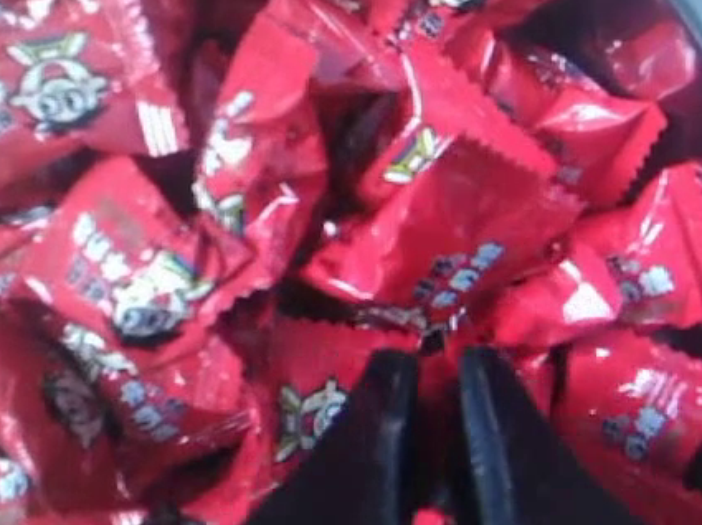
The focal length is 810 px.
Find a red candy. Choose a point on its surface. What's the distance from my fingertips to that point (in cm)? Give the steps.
Where the fingertips would meet: at (438, 405), depth ≈ 12.0 cm
Red candy: at (640, 402), depth ≈ 13.5 cm
Ahead = object depth - fingertip depth = 13.5 - 12.0 = 1.5 cm
Right of the fingertips ≈ 3.3 cm
Down from the fingertips ≈ 0.3 cm
Straight-line distance = √(ahead² + right² + down²) = √(1.5² + 3.3² + 0.3²) = 3.6 cm
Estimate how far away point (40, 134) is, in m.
0.123
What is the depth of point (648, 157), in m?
0.134
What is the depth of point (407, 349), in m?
0.128
